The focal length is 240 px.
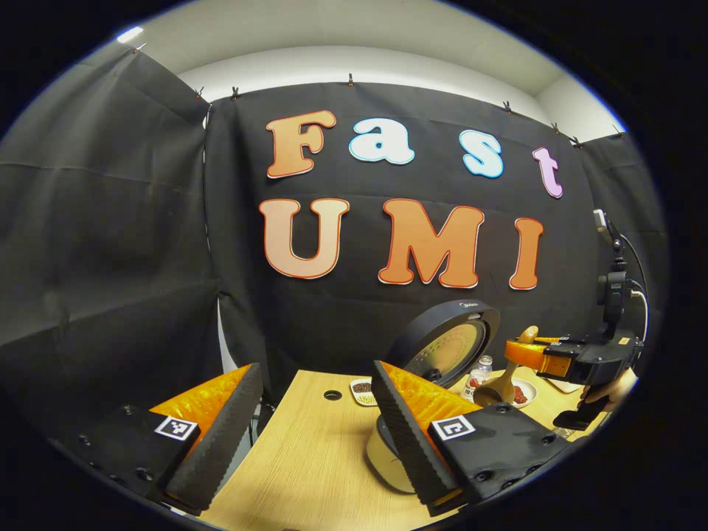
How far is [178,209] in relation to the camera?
600 millimetres

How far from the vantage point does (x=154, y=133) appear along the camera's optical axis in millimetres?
429

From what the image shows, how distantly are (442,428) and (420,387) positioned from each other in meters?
0.047

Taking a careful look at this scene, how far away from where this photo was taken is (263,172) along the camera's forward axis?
29.64 inches

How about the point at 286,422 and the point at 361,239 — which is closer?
the point at 286,422

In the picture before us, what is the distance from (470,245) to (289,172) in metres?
0.678

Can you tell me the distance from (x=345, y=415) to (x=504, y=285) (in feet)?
2.324

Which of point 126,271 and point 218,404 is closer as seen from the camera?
point 218,404

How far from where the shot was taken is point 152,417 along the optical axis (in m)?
0.050

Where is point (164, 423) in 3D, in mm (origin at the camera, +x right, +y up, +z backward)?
(-71, -73, -49)

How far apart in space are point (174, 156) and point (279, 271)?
62.1cm

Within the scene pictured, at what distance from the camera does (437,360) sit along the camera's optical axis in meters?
0.359

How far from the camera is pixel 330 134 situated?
724 mm

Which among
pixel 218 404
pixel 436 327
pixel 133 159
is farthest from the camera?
pixel 133 159

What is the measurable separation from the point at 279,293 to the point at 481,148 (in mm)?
992

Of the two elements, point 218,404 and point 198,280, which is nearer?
point 218,404

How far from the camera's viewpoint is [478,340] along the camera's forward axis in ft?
1.265

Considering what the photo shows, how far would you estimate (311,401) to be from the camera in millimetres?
579

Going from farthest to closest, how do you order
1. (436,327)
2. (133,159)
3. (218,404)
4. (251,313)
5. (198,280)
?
(251,313) → (198,280) → (133,159) → (436,327) → (218,404)

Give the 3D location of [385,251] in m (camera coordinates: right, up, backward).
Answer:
(0.102, 0.049, -0.752)

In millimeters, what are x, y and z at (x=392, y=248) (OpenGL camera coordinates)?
(125, 62, -746)

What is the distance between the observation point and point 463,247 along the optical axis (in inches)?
28.71

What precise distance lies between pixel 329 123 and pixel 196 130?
546 mm
